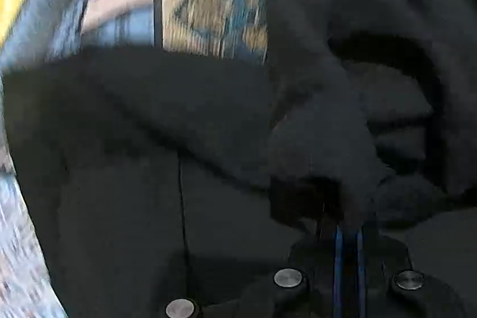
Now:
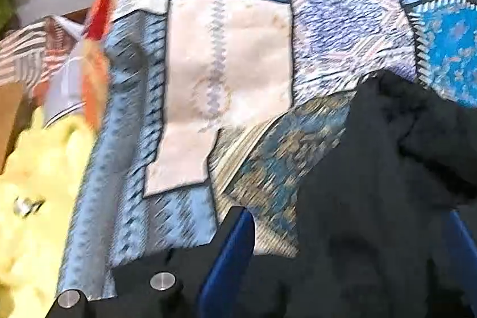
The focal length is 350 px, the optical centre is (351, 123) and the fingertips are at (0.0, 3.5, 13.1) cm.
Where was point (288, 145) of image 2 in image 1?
out of view
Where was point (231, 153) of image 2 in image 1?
out of view
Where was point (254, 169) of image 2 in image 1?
out of view
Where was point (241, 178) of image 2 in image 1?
[194, 0]
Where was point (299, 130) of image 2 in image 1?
out of view
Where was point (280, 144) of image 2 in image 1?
out of view
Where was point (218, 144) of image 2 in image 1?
out of view
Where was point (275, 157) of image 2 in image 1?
out of view
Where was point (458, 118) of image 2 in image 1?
out of view
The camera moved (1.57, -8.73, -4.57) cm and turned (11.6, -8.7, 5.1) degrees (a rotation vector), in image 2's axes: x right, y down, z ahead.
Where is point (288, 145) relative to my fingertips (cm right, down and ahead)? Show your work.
Match in image 1: out of view, so can't triangulate
Depth ≈ 32.3 cm
Right of the camera = (x - centre x) * depth / focal length = (288 - 351) * 32.3 / 350 = -5.8 cm
Down from the camera = (y - centre y) * depth / focal length = (145 - 123) * 32.3 / 350 = 2.0 cm
From the fingertips = (right, down, depth) - fingertips = (-5.8, 2.0, 32.3) - (0.0, 3.5, 13.1) = (-5.8, -1.5, 19.2) cm
Would closing now pinch that exact spot? no
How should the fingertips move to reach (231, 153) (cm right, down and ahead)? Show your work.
Match in image 1: out of view, so can't triangulate
Depth ≈ 31.9 cm
Right of the camera ≈ -11.5 cm
Down from the camera ≈ 2.9 cm
From the fingertips = (right, down, depth) - fingertips = (-11.5, 2.9, 31.9) - (0.0, 3.5, 13.1) = (-11.5, -0.6, 18.8) cm
Would closing now pinch that exact spot? no
